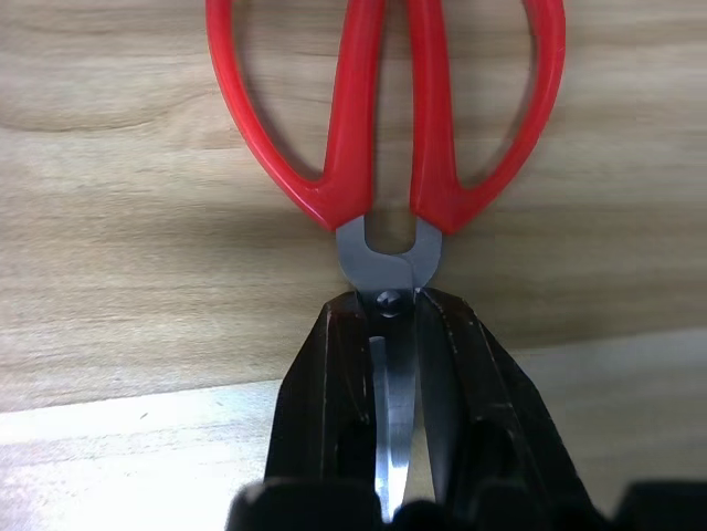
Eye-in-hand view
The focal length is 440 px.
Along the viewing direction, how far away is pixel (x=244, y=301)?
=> Depth: 0.107 m.
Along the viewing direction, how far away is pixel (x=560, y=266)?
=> Depth: 0.114 m.
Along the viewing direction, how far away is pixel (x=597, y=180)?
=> Depth: 0.116 m.
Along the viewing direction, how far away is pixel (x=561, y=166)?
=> Depth: 0.114 m.
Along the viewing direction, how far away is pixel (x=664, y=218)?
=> Depth: 0.119 m.
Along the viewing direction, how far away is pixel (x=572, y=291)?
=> Depth: 0.115 m.
